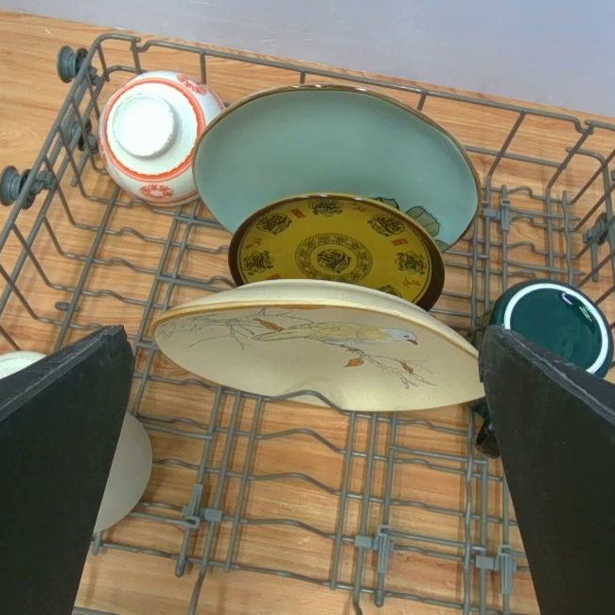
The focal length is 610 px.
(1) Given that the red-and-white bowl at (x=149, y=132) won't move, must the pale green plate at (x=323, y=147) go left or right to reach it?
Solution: left
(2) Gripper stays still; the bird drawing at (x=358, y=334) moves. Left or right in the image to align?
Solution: left
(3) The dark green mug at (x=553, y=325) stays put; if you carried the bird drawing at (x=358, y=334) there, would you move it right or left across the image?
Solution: right
